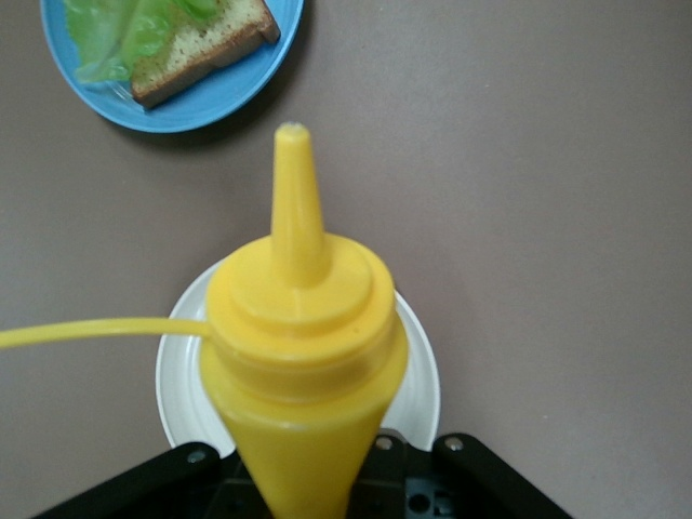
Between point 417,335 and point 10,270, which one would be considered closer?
point 417,335

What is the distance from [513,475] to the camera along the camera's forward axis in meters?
0.101

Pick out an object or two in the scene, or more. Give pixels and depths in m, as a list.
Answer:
- yellow squeeze bottle (298,358): 0.074 m

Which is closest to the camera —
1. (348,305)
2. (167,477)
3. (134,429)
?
(348,305)

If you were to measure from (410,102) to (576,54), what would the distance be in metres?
0.110

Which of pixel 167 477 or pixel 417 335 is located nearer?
pixel 167 477

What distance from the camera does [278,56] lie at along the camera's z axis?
10.82 inches

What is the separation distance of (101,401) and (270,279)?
338mm

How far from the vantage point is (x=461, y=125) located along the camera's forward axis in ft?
0.930

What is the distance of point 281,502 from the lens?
0.296 feet

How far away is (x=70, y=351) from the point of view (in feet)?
1.121

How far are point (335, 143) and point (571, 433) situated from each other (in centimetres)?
25.5

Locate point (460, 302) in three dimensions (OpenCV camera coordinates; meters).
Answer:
(0.076, 0.028, 0.287)

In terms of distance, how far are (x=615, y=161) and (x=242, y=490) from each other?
11.32 inches

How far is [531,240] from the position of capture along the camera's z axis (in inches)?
10.95

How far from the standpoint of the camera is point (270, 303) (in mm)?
76

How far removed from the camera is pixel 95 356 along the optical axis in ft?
1.108

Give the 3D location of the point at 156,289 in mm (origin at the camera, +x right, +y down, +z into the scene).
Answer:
(-150, 22, 326)
